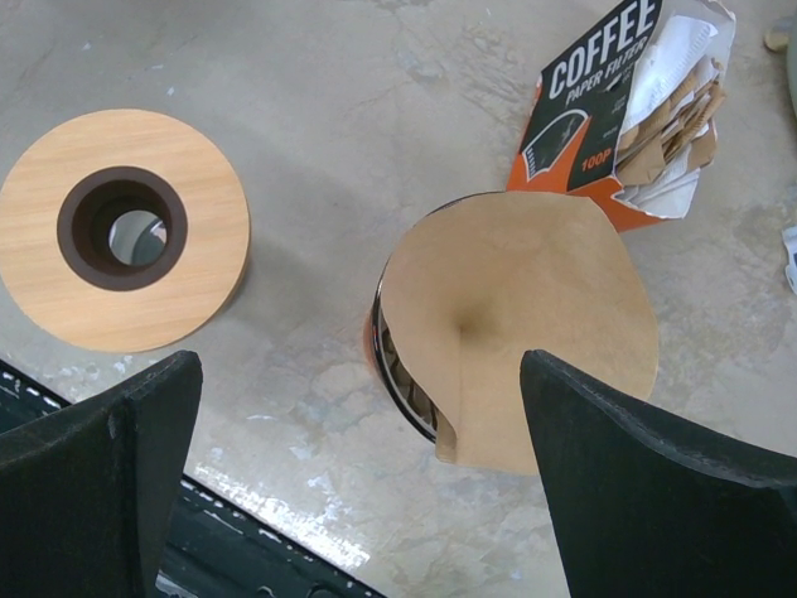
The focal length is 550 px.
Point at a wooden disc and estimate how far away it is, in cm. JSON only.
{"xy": [122, 162], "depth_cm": 26.4}
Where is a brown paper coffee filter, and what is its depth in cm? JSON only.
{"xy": [510, 281], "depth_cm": 25.4}
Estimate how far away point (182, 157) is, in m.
0.27
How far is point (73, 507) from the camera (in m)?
0.09
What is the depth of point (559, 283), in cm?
23.7
